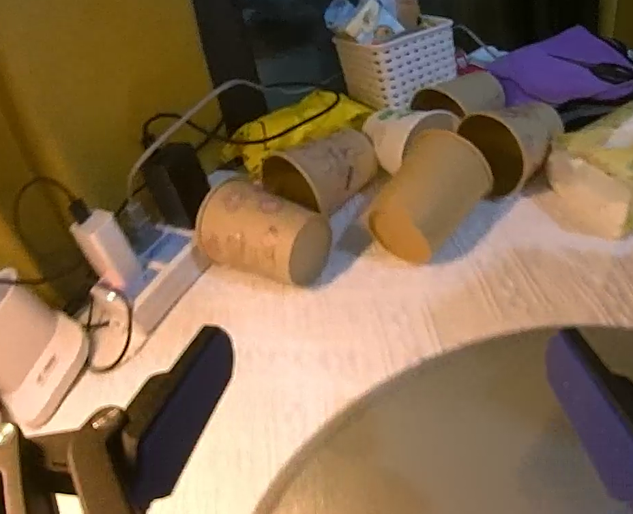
Camera distance of the point at (251, 168)? Report lengths in centimetres. Roughly is fine.
39 cm
Farther one, the point at (602, 432) or the point at (573, 176)?
the point at (573, 176)
depth from camera for the point at (602, 207)
Report lengths in centimetres. Roughly is fine.
25 cm
Tell me how far into the scene the point at (96, 56) sits, measured from the camera. Report lengths in centimetres. Roughly is fine.
27 cm
Is the point at (628, 337) farther from the camera than the point at (259, 99), or is it the other way around?
the point at (259, 99)
